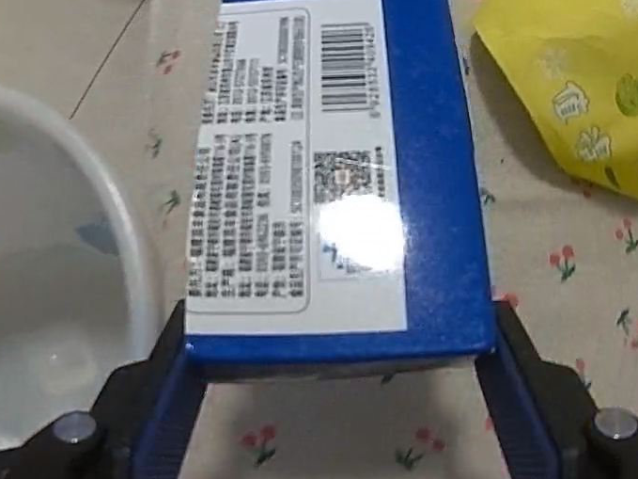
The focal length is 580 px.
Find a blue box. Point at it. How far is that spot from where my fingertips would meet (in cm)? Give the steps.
Where the fingertips would meet: pixel (342, 322), depth ≈ 13.1 cm
Blue box: pixel (336, 233), depth ≈ 10.3 cm
Ahead = object depth − fingertip depth = 10.3 − 13.1 = -2.8 cm
Right of the fingertips ≈ -0.1 cm
Down from the fingertips ≈ -2.4 cm
Distance = √(ahead² + right² + down²) = √((-2.8)² + (-0.1)² + (-2.4)²) = 3.7 cm
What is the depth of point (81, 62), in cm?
55.5
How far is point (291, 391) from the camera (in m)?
0.164
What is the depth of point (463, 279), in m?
0.098
